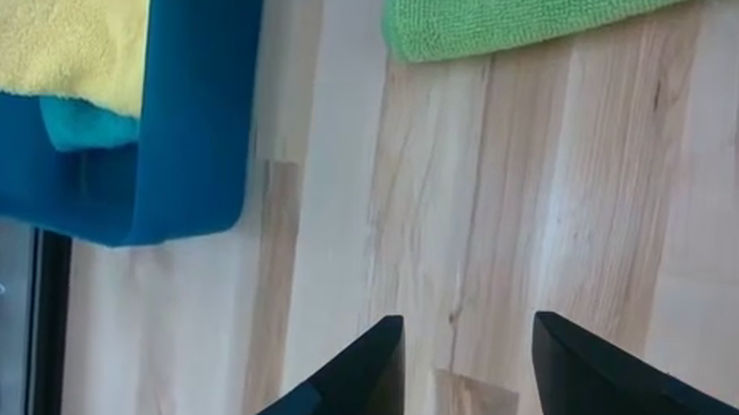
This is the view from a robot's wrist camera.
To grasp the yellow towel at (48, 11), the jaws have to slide left.
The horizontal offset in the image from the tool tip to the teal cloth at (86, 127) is 22.4 centimeters to the left.
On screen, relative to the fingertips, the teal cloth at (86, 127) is higher.
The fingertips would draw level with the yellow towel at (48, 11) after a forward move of 22.0 centimeters.
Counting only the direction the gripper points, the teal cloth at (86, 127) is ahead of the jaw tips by 23.6 centimeters.
